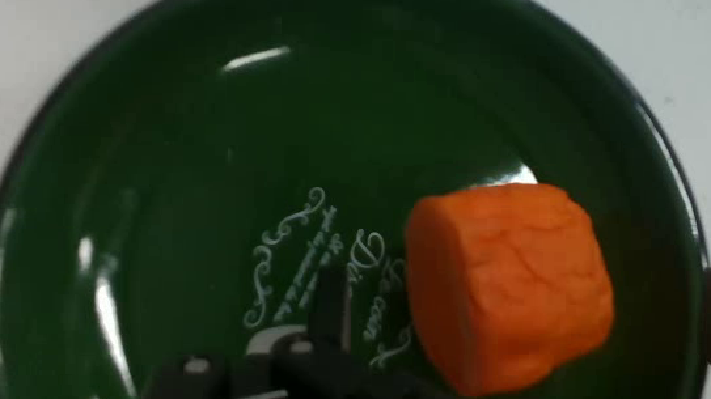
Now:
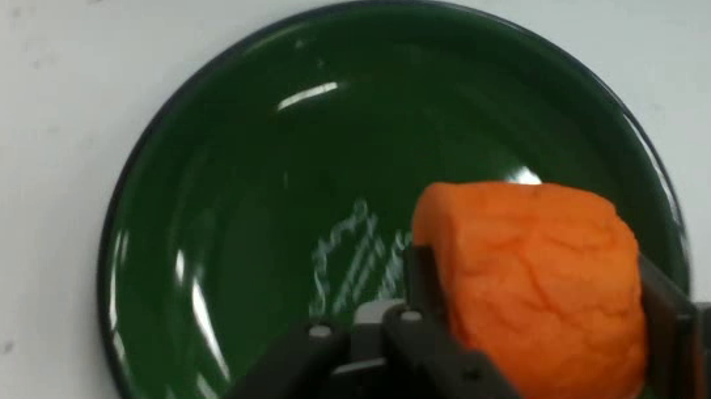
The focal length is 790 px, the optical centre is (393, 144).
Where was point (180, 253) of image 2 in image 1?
[86, 239]
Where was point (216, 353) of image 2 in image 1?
[121, 363]
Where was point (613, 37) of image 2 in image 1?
[620, 17]
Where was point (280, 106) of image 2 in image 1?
[226, 67]
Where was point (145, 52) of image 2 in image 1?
[68, 0]
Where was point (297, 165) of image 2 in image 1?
[242, 142]
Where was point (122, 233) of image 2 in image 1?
[11, 209]
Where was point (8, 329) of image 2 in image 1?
out of view
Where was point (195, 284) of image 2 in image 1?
[102, 280]
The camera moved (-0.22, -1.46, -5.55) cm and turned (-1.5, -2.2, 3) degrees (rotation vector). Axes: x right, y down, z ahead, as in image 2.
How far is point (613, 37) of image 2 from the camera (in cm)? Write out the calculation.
Same point in image 1: (620, 17)
Lens distortion: small
Without the rotation = (620, 17) rotated by (1.5, 2.2, -3) degrees = (647, -19)
Disparity in y = -19 - 37 = -56 px
Pixels from centre = -19 - 144 = -163 px
Depth = (focal length * move down - pixels from centre * move ahead) / disparity = (790 * (-1.46) - (-163) * (-5.55)) / (-56) = (-1153.4 - 904.65) / (-56) = -2058.05 / (-56) = 36.8 cm
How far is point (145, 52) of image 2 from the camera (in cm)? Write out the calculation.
Same point in image 1: (68, 0)
Lens distortion: small
Without the rotation = (68, 0) rotated by (1.5, 2.2, -3) degrees = (94, -3)
Disparity in y = -3 - 52 = -55 px
Pixels from centre = -3 - 144 = -147 px
Depth = (focal length * move down - pixels from centre * move ahead) / disparity = (790 * (-1.46) - (-147) * (-5.55)) / (-55) = (-1153.4 - 815.85) / (-55) = -1969.25 / (-55) = 35.8 cm
